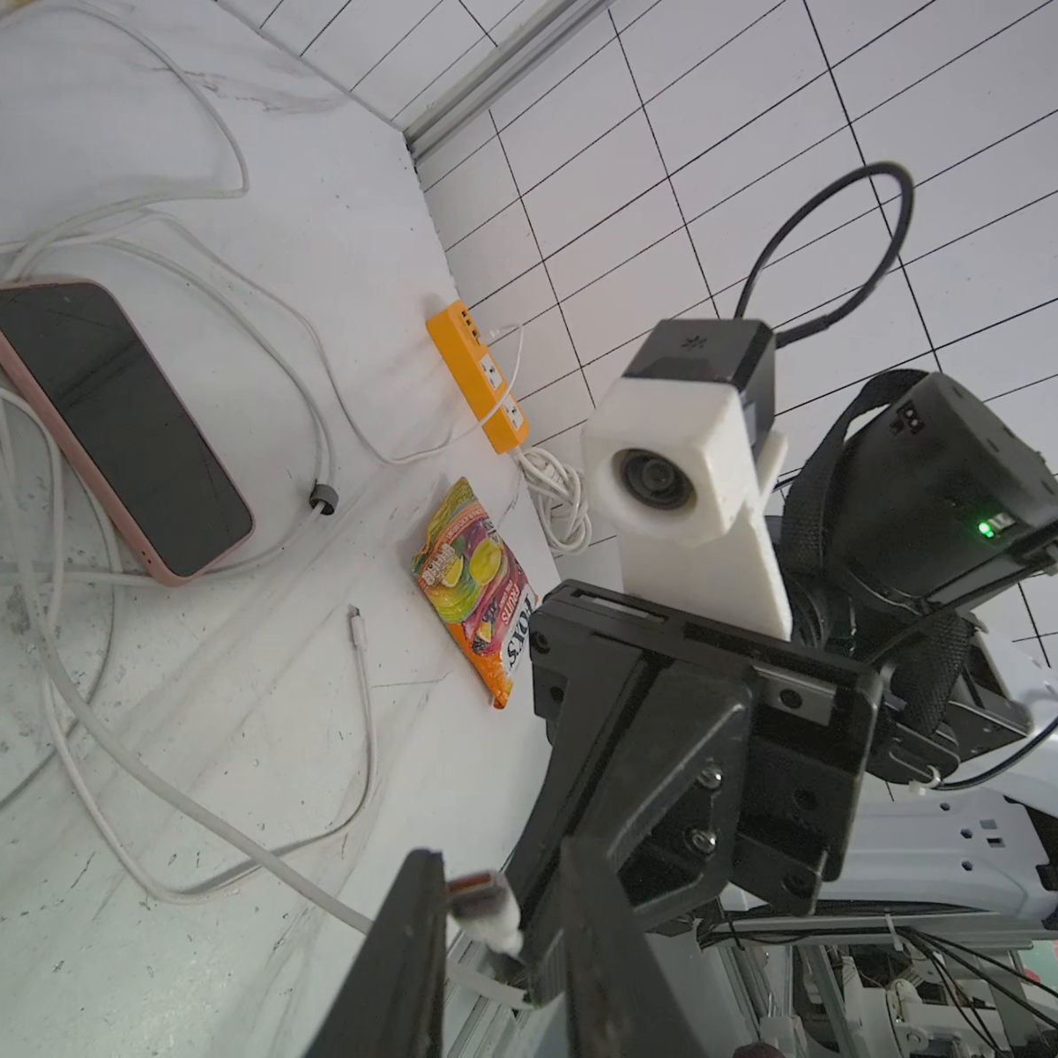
(1) Check whether the width of the phone at pixel (68, 346) is under 0.032 m.
[A] No
[B] Yes
Solution: A
(2) Judging from the image, how far is the snack packet at pixel (473, 582) from the phone at pixel (68, 346)?
[A] 0.619 m
[B] 0.322 m
[C] 1.191 m
[D] 0.167 m
Solution: B
